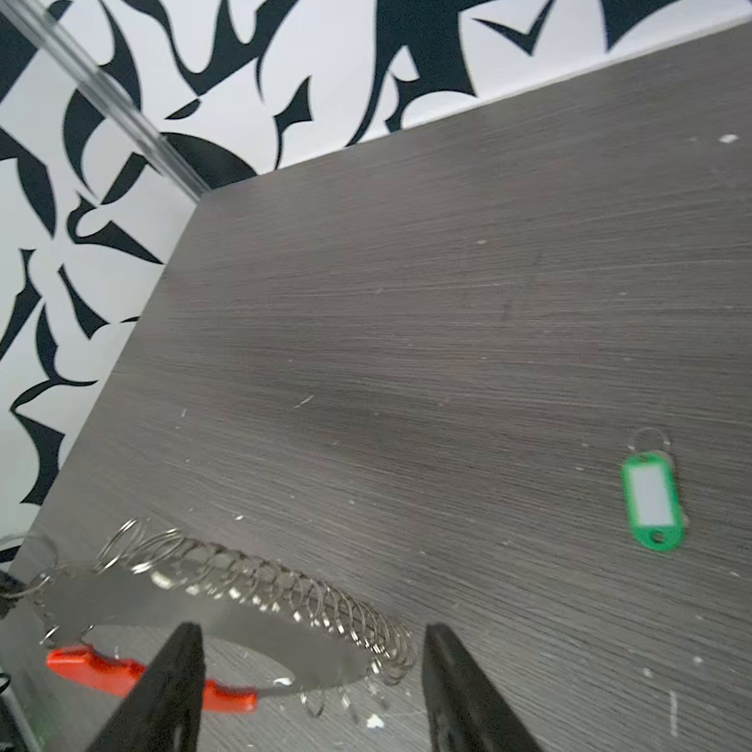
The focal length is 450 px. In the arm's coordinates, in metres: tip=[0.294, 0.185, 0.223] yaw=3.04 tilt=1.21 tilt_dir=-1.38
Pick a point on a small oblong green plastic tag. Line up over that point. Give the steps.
Small oblong green plastic tag: at (656, 514)
Where the gripper would land: (554, 706)
Gap right in the image ≈ 0.075 m
Gap up in the image ≈ 0.075 m
Image right, in the arm's axes = (cos(yaw), sin(yaw)) = (cos(3.04), sin(3.04)) = (-0.995, 0.101)
Image up, in the arm's axes = (-sin(yaw), cos(yaw)) = (-0.101, -0.995)
Move = gap right × image right + gap up × image up = 0.075 × (-0.995, 0.101) + 0.075 × (-0.101, -0.995) = (-0.082, -0.067) m
Goal = tip + move = (0.294, 0.185) + (-0.082, -0.067) = (0.212, 0.118) m
Length of the move = √((-0.082)² + (-0.067)²) = 0.106 m
Lined up before moving (within 0.02 m)? 0.106 ≥ 0.02, so no
